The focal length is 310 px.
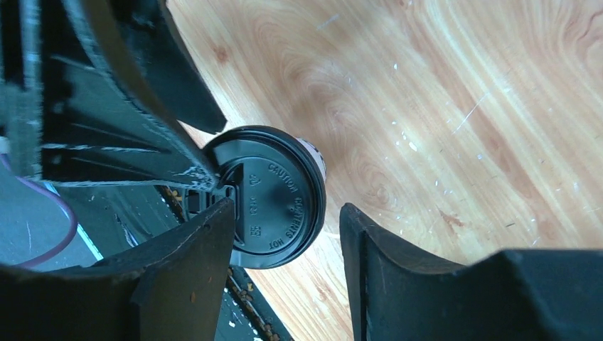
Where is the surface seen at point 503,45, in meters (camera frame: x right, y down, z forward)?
(0.162, -0.097, 0.239)

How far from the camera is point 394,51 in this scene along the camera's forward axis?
0.258 m

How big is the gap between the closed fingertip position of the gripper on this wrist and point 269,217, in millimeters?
35

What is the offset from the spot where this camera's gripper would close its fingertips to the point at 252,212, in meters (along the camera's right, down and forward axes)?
(-0.022, 0.008, 0.033)

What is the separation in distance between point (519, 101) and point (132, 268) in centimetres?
28.7

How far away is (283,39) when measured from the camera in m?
0.277

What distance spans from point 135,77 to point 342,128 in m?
0.190

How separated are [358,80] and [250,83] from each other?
101 mm

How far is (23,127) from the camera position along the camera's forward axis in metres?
0.114

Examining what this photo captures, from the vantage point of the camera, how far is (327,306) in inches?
12.30

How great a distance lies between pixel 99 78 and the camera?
11.7 centimetres

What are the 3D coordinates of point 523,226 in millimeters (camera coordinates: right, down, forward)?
(191, 50, 257)

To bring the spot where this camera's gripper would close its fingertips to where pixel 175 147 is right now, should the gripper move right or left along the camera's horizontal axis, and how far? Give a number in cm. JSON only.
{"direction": "left", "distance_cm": 5.4}

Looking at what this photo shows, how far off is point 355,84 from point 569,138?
0.174 metres

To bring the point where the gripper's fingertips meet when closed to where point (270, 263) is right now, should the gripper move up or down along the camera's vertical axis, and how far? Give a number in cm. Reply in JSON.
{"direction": "down", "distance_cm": 4.0}

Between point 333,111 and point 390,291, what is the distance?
0.228 metres

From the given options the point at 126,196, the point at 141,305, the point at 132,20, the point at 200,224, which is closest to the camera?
the point at 141,305

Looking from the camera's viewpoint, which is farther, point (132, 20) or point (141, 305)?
point (132, 20)

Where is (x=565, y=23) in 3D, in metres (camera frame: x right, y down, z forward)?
(0.200, -0.109, 0.227)

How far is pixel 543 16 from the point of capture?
0.230 m

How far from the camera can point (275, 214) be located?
0.179 m

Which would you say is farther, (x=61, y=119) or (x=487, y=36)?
(x=487, y=36)

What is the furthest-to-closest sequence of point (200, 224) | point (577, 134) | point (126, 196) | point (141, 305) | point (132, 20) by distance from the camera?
point (126, 196)
point (577, 134)
point (132, 20)
point (200, 224)
point (141, 305)

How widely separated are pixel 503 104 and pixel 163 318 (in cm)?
27.8

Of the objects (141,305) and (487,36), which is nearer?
(141,305)

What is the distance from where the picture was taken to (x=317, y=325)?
1.045 feet

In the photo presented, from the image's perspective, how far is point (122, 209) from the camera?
34.9 centimetres
